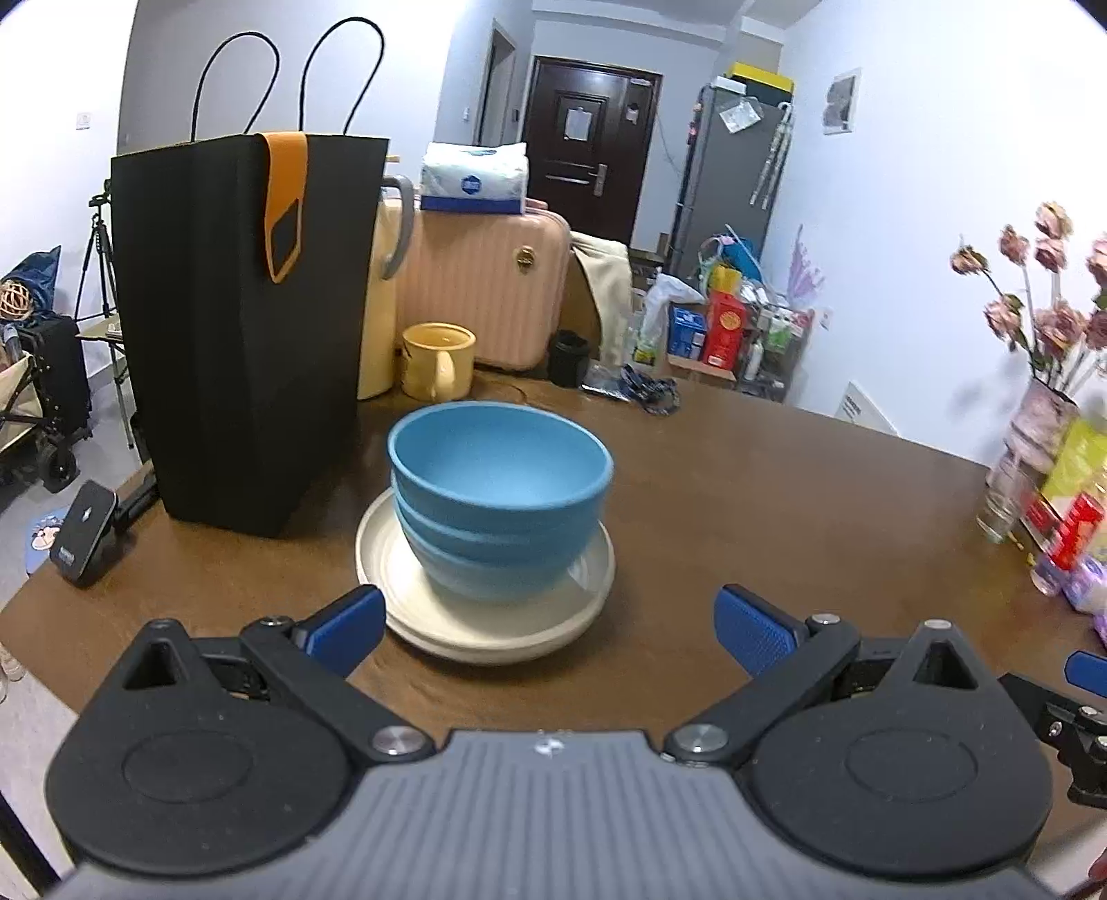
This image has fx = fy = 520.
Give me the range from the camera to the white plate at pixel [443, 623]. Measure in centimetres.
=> 36.5 centimetres.
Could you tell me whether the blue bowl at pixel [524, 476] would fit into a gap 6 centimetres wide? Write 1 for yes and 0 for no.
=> 0
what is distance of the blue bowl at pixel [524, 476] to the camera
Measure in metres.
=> 0.425 metres.
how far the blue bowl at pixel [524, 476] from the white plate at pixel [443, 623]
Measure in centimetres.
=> 13.6 centimetres.
